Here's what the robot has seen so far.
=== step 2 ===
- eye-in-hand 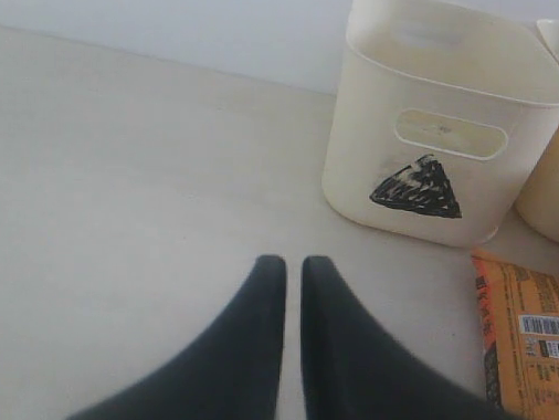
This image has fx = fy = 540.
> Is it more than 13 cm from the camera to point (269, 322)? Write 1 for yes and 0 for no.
0
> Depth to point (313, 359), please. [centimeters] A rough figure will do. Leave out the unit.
9
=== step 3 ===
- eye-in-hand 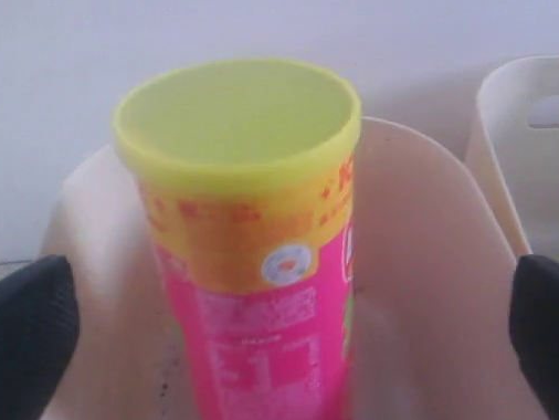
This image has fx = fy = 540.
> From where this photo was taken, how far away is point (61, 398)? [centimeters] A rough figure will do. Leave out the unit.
21
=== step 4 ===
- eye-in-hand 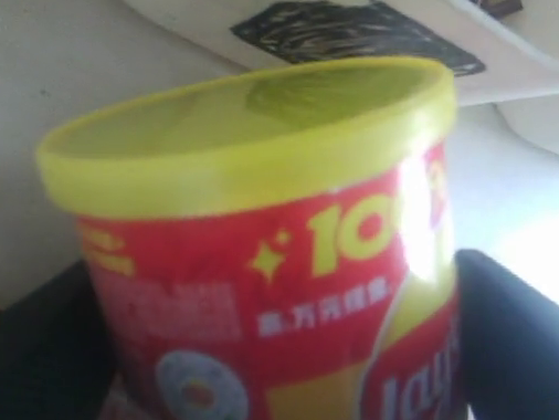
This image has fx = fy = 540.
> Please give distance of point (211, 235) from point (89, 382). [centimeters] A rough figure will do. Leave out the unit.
5
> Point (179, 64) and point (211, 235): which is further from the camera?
point (179, 64)
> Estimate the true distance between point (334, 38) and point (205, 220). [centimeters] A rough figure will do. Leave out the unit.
8
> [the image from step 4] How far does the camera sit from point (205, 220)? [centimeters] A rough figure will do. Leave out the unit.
7
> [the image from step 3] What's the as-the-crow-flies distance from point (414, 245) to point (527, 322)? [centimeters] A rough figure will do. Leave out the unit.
16
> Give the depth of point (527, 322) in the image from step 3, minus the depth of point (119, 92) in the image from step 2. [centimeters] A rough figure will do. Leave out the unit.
-48
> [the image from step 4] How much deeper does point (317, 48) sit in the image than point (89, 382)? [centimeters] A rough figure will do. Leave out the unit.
4
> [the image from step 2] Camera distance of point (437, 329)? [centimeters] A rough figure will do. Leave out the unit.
39
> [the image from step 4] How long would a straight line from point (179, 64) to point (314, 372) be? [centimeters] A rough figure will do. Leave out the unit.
12
